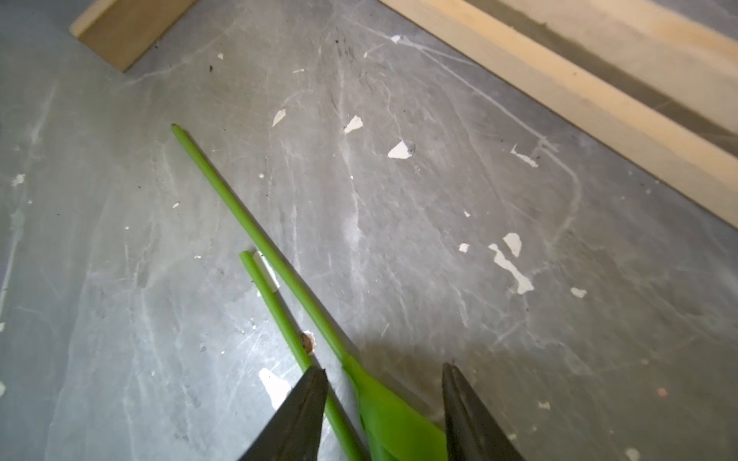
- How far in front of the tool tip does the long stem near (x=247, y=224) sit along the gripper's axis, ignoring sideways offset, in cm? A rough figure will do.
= 6
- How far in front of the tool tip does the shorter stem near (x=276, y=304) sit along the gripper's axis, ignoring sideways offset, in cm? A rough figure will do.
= 3
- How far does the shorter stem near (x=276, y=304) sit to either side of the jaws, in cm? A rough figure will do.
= left by 5
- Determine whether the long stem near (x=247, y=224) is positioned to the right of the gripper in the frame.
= No
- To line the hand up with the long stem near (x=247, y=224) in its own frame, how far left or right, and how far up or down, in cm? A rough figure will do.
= left by 7 and up by 3
